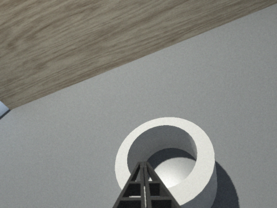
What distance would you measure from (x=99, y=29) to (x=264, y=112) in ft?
1.845

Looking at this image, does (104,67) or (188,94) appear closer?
(188,94)

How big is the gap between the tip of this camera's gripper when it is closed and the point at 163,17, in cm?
57.3

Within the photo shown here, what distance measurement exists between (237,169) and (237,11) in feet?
2.124

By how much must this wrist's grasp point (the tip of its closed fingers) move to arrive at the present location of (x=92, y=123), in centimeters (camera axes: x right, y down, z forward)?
(-11.4, -0.6, 21.0)

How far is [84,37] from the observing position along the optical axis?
552mm

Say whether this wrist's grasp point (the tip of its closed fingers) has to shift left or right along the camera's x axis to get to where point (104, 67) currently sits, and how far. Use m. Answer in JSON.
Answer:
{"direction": "left", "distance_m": 0.157}

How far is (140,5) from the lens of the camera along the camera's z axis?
0.511 m

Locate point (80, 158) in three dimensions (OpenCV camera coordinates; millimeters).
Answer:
(-104, 99, 254)

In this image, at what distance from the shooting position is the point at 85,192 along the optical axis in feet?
0.650

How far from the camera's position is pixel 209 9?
536 millimetres

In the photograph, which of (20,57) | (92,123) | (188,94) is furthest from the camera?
(20,57)

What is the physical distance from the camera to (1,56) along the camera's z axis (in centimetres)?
56.4

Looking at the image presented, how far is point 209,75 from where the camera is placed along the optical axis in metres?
0.318

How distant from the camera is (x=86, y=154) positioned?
257 mm

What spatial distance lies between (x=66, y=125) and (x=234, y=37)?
0.556 meters

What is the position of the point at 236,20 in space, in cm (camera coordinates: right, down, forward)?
(38.5, -32.5, 55.0)

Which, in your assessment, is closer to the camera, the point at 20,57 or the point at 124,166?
the point at 124,166

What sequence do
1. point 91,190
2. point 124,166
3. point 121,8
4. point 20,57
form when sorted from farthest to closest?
1. point 20,57
2. point 121,8
3. point 91,190
4. point 124,166

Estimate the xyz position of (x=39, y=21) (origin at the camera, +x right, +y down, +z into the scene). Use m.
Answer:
(-0.360, -0.299, 0.512)

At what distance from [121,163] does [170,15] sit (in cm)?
57.1

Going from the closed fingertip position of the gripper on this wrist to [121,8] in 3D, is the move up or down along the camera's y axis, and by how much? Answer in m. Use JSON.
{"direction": "up", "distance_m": 0.399}

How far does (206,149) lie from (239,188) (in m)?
0.056

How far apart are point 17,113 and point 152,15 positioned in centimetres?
69.4

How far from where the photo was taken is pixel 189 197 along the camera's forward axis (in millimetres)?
109

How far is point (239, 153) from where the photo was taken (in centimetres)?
16.7

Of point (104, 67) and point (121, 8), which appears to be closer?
point (121, 8)
